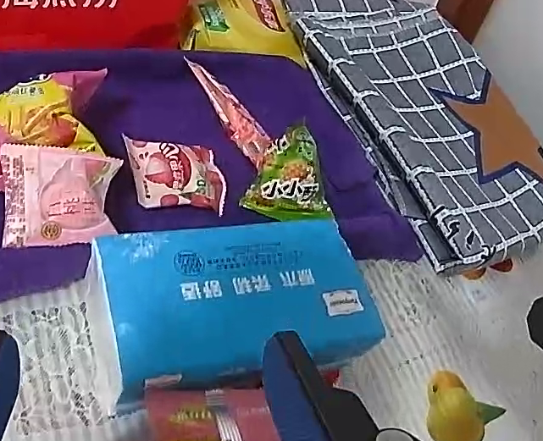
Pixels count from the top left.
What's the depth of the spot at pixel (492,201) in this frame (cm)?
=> ~48.6 cm
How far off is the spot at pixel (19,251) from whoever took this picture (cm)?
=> ~26.3 cm
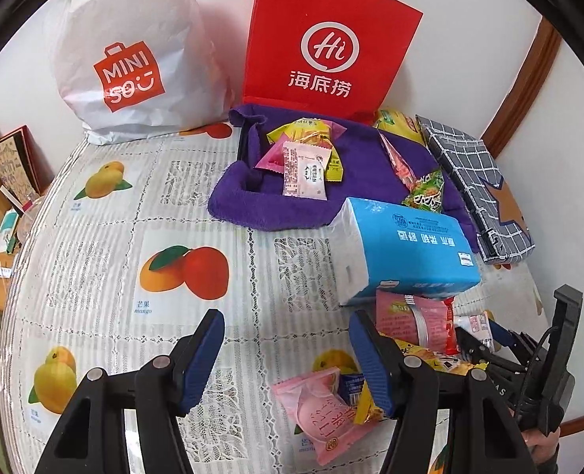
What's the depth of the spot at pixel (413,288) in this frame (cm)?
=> ~18.8 cm
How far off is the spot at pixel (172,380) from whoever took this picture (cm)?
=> ~6.4 cm
